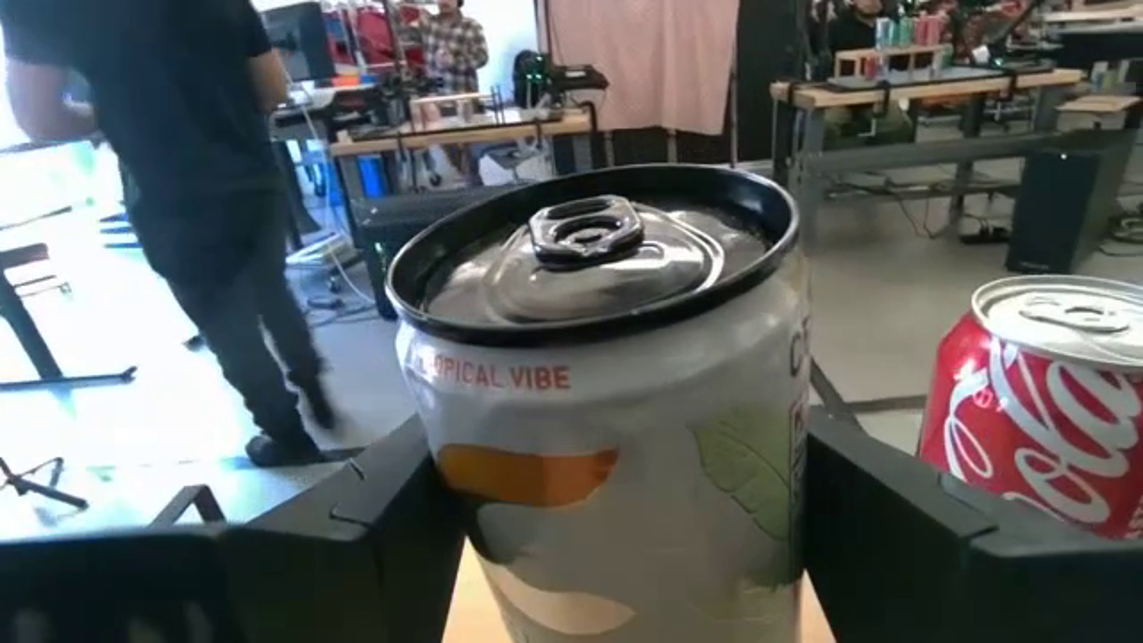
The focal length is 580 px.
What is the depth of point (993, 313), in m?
0.165
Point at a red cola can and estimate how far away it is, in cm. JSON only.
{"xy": [1047, 420], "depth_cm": 14.3}
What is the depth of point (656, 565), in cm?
7.4
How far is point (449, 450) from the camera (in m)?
0.075
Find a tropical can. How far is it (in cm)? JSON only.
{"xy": [599, 393], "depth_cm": 6.4}
